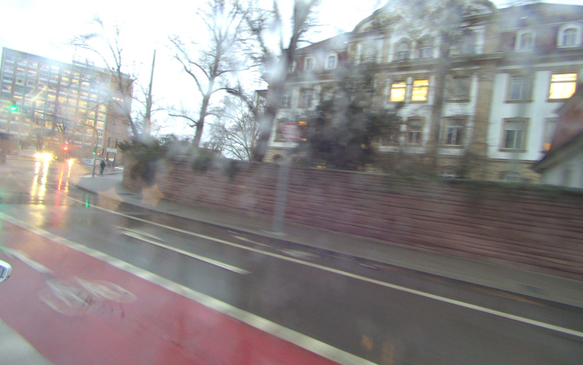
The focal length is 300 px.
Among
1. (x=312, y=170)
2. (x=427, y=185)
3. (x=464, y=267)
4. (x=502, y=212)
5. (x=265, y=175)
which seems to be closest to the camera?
(x=464, y=267)

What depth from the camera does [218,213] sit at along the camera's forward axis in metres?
13.5

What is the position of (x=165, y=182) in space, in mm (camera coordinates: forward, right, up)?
(17079, -7278, 457)

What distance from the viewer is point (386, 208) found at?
1060 cm

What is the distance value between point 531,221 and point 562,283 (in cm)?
176

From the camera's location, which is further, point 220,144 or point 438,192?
point 220,144

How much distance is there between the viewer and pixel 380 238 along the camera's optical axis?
10699 millimetres

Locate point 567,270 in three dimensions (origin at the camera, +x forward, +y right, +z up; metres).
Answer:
(8.18, 7.51, -2.10)

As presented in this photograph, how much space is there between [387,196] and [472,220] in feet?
8.76

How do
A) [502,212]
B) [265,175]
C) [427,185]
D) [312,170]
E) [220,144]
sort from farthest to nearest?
[220,144] → [265,175] → [312,170] → [427,185] → [502,212]

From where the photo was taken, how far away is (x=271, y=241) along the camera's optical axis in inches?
366

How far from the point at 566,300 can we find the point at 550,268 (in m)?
2.72

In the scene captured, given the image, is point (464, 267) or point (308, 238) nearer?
point (464, 267)

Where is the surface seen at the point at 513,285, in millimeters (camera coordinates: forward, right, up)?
(6879, 5058, -2095)

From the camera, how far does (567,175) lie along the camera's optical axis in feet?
45.4

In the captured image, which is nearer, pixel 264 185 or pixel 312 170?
pixel 312 170

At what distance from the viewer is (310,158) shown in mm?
13528

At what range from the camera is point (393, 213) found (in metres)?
10.5

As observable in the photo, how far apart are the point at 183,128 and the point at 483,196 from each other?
1119 inches

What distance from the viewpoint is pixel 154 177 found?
58.5 ft

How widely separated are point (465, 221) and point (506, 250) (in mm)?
1322

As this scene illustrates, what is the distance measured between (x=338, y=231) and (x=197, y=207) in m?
7.16

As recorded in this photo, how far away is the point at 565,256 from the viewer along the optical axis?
8.20 meters
